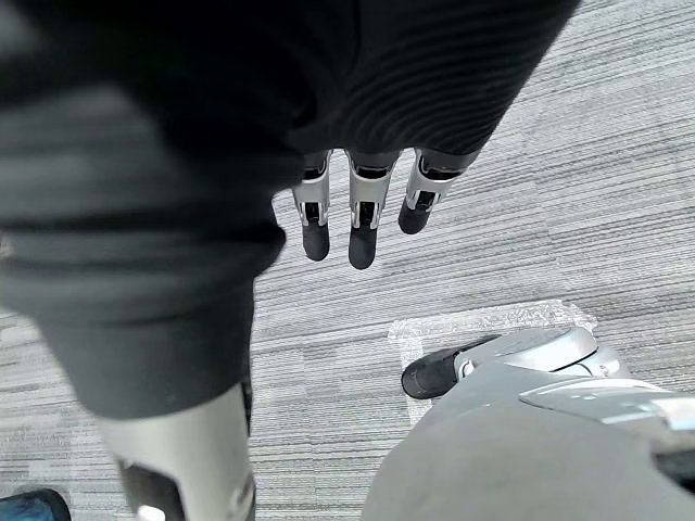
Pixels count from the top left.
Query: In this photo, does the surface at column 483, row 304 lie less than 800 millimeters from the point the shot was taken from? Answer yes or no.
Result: yes
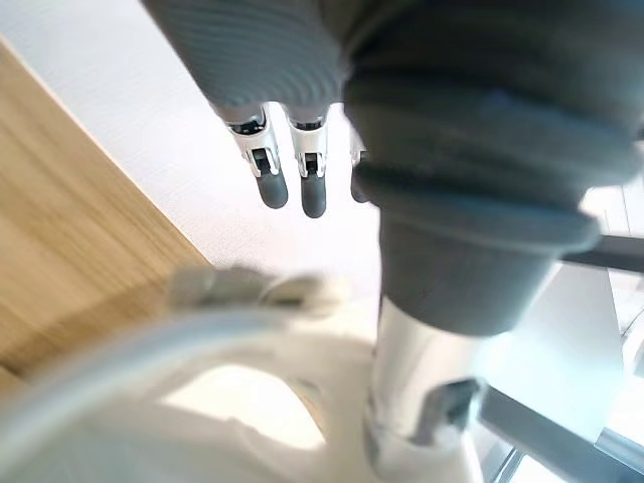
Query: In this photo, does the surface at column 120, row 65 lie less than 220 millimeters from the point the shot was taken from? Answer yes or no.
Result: yes
